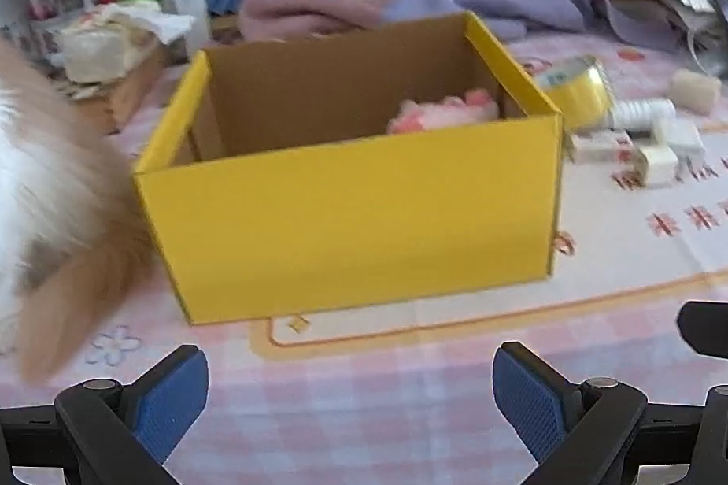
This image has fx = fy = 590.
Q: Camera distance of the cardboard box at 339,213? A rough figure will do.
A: 33 centimeters.
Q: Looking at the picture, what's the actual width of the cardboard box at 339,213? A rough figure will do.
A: 24 centimeters.
